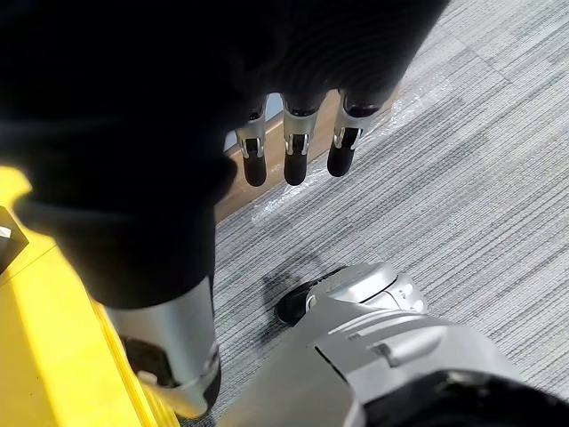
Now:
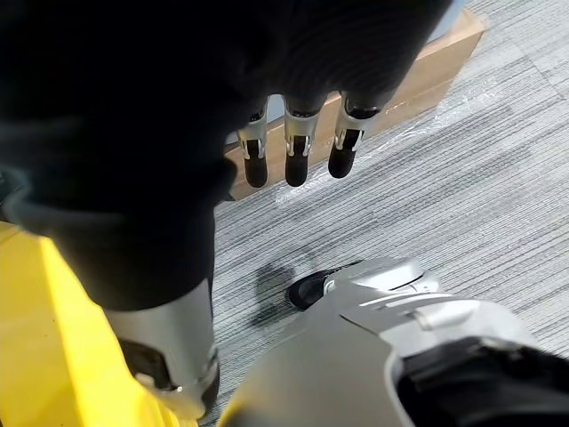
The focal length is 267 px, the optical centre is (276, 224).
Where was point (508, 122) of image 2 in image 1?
[461, 112]
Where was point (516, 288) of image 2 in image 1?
[497, 271]
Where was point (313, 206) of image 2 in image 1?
[289, 221]
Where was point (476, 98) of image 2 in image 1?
[427, 94]
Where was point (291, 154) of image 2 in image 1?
on the gripper
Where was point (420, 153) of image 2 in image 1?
[382, 154]
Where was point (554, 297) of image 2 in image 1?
[535, 274]
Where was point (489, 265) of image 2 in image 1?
[466, 252]
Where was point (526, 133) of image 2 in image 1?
[480, 121]
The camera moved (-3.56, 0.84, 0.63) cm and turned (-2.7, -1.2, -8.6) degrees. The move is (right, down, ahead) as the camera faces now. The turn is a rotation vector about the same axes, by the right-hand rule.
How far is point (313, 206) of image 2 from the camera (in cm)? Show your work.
In image 1: (289, 221)
Lens distortion: small
With the camera's turn undone = (289, 221) rotated by (2.7, 1.2, 8.6) degrees = (296, 211)
Disparity in x = 296 - 313 = -17 px
Pixels from centre = 296 - 276 = 20 px
Depth = (focal length * move right - pixels from centre * move ahead) / disparity = (267 * (-3.56) - 20 * 0.63) / (-17) = (-950.52 - 12.6) / (-17) = -963.12 / (-17) = 56.7 cm
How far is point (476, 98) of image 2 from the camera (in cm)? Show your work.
In image 1: (427, 94)
Lens distortion: small
With the camera's turn undone = (427, 94) rotated by (2.7, 1.2, 8.6) degrees = (457, 102)
Disparity in x = 457 - 476 = -19 px
Pixels from centre = 457 - 276 = 181 px
Depth = (focal length * move right - pixels from centre * move ahead) / disparity = (267 * (-3.56) - 181 * 0.63) / (-19) = (-950.52 - 114.03) / (-19) = -1064.55 / (-19) = 56.0 cm
